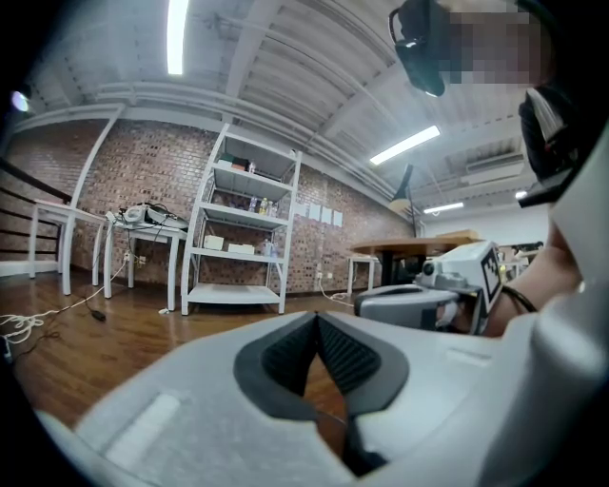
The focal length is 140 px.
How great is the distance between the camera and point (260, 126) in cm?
200.8

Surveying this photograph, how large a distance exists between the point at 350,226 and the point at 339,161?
4.597ft

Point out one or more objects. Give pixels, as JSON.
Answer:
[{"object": "wooden table", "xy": [419, 250]}]

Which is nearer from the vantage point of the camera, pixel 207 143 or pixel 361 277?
pixel 207 143

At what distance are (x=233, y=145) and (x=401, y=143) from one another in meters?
2.241

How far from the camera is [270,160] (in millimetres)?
1711

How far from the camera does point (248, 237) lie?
1.898m

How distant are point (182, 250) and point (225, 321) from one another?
1071 mm

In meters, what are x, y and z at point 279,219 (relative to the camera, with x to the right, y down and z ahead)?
(-0.287, -0.259, 1.528)

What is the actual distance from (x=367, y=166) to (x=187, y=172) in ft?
11.151

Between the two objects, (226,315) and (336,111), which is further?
(336,111)

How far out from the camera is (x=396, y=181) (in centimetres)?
330.8

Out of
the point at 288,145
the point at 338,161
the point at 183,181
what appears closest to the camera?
the point at 183,181

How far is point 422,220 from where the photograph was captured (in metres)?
4.361

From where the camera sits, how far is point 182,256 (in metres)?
1.432

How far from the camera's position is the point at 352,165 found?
2.785m

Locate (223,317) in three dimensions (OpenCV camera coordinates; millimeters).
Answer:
(-747, 673, 1112)

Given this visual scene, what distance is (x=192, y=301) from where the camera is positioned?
1.008m
